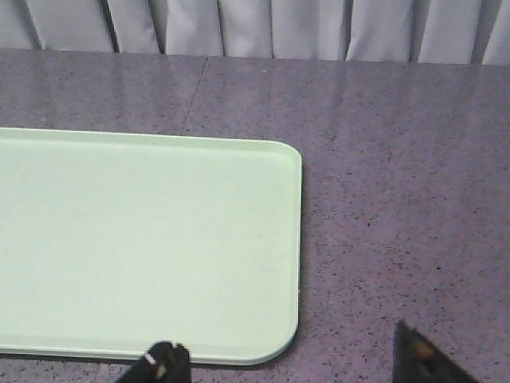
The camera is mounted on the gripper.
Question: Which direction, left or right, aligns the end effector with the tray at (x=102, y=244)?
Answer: left

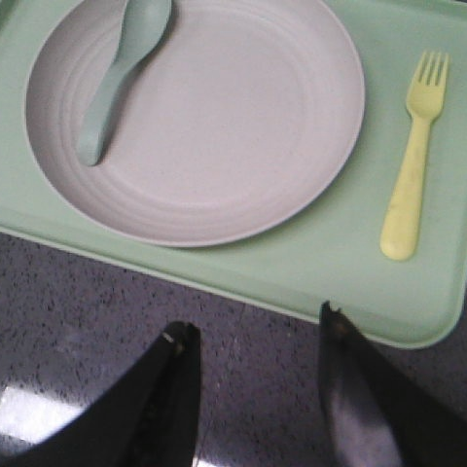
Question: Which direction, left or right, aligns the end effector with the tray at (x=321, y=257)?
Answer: right

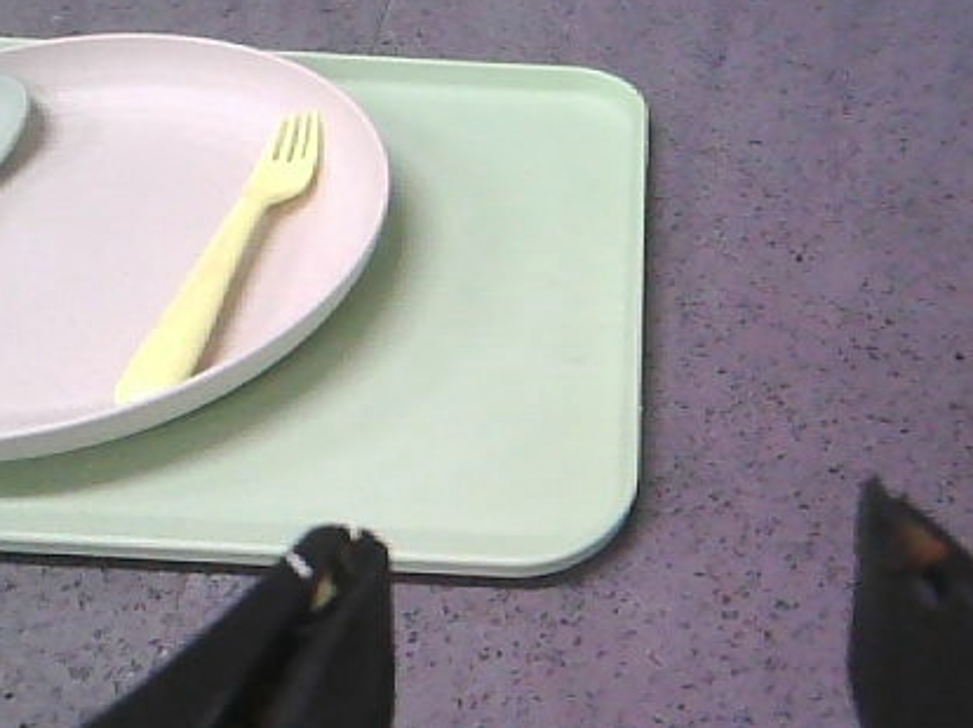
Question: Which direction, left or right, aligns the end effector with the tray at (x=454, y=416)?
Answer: left

